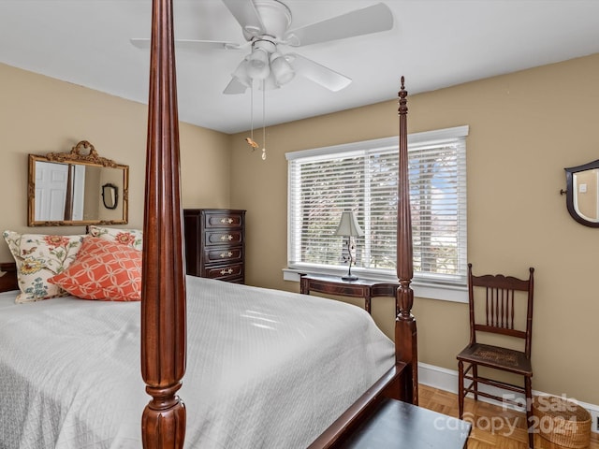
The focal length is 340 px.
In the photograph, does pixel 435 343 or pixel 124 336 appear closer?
pixel 124 336

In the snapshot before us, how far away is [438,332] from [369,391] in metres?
1.50

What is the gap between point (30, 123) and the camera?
2.50 meters

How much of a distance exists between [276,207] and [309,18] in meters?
2.21

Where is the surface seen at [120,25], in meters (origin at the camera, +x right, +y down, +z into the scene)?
(-1.00, -1.11, 1.91)

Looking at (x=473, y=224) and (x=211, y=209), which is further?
(x=211, y=209)

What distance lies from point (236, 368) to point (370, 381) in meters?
0.83

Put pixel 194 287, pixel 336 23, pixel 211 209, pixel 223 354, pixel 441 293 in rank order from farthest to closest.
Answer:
pixel 211 209 > pixel 441 293 > pixel 194 287 > pixel 336 23 > pixel 223 354

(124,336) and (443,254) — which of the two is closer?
(124,336)

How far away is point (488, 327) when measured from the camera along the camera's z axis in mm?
2523

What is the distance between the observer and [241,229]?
3.79 metres

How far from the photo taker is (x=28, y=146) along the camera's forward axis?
2.50 m

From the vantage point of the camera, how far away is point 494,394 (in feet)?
8.38

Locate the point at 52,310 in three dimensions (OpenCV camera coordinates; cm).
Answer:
(-126, 44, 174)

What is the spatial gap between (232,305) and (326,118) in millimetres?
2284

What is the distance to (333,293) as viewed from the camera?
9.86 ft

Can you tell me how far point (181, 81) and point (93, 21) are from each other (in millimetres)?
814

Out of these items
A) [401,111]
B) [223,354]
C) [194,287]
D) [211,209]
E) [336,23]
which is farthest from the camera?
[211,209]

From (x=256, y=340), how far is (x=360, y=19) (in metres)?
1.41

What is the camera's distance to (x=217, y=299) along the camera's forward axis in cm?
199

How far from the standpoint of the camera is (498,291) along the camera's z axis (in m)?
2.52

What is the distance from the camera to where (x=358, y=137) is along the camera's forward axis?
10.6 feet

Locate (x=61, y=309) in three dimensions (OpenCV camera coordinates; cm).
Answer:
(-123, 44, 177)
